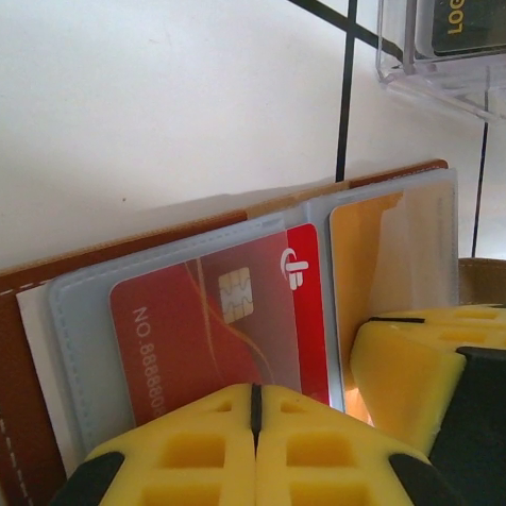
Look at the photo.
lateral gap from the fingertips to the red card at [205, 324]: Left: 1.0 cm
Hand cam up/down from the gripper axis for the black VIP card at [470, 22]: Up
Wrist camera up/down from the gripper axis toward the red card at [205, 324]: Up
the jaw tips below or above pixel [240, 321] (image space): Below
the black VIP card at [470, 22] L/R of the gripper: Right
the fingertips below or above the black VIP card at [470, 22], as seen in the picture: Below
